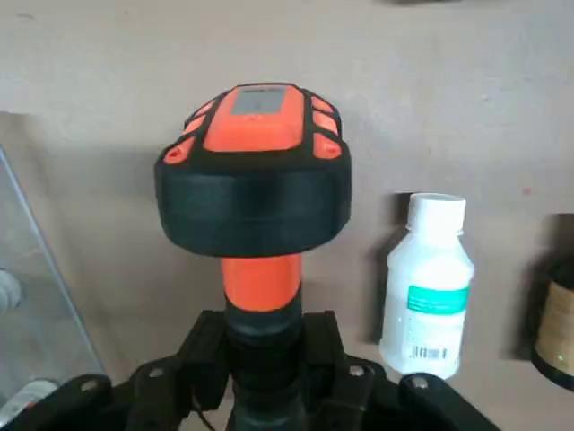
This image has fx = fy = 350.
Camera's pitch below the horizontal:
77°
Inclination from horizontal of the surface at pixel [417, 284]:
28°
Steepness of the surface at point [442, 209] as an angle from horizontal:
4°
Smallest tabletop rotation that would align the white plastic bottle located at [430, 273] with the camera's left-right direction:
87°
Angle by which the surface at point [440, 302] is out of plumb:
85°
